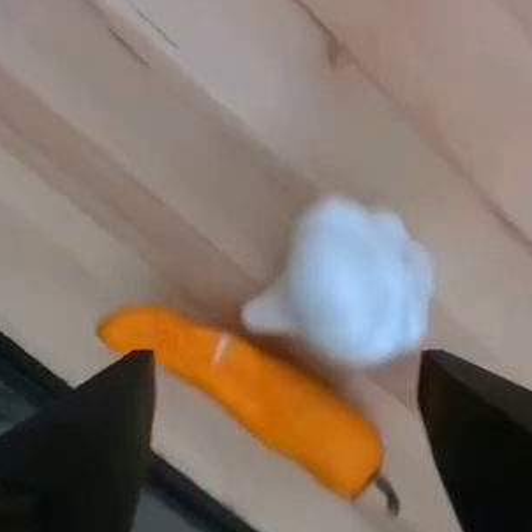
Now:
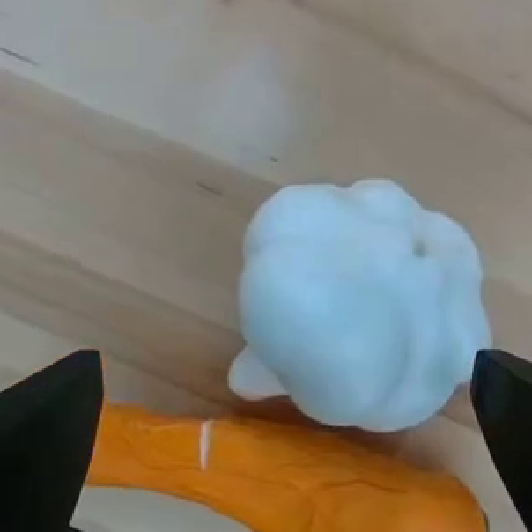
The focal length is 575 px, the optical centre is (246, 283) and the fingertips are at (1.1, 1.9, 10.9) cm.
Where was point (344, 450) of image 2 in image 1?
[308, 380]
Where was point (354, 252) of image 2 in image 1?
[370, 254]
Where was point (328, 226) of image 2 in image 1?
[361, 238]
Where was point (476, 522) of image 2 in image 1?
[377, 449]
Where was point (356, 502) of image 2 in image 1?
[307, 415]
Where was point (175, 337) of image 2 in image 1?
[209, 270]
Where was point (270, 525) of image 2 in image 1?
[248, 414]
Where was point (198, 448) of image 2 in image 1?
[214, 351]
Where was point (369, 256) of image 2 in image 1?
[378, 262]
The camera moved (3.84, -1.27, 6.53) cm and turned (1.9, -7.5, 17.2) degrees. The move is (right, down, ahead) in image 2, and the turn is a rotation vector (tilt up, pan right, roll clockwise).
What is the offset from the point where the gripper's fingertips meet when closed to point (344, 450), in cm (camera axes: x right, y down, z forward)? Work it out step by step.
In image 1: (308, 380)
Lens distortion: small
With the camera's turn undone = (308, 380) rotated by (-1.9, 7.5, -17.2) degrees = (415, 367)
Parallax in y = 367 − 450 = -83 px
Pixels from centre = 367 − 283 = 84 px
Depth = (focal length × move down − pixels from centre × move ahead) / parallax = (575 × (-1.27) − 84 × 6.53) / (-83) = (-730.25 − 548.52) / (-83) = -1278.77 / (-83) = 15.4 cm
Right of the camera = (x − centre x) × depth / focal length = (344 − 246) × 15.4 / 575 = 2.6 cm
Down from the camera = (y − centre y) × depth / focal length = (450 − 283) × 15.4 / 575 = 4.5 cm
From the fingertips = (right, down, depth) − fingertips = (2.6, 4.5, 15.4) − (1.1, 1.9, 10.9) = (1.5, 2.6, 4.5) cm
Between the fingers? no
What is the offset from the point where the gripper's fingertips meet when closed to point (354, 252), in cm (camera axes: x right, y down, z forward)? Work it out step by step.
In image 1: (370, 254)
Lens distortion: small
With the camera's turn undone = (370, 254) rotated by (-1.9, 7.5, -17.2) degrees = (438, 224)
Parallax in x = 438 − 354 = 84 px
Pixels from centre = 438 − 246 = 192 px
Depth = (focal length × move right − pixels from centre × move ahead) / parallax = (575 × 3.84 − 192 × 6.53) / 84 = (2208 − 1253.76) / 84 = 954.24 / 84 = 11.4 cm
Right of the camera = (x − centre x) × depth / focal length = (354 − 246) × 11.4 / 575 = 2.1 cm
Down from the camera = (y − centre y) × depth / focal length = (252 − 283) × 11.4 / 575 = -0.6 cm
From the fingertips = (right, down, depth) − fingertips = (2.1, -0.6, 11.4) − (1.1, 1.9, 10.9) = (1.0, -2.5, 0.5) cm
Between the fingers? no
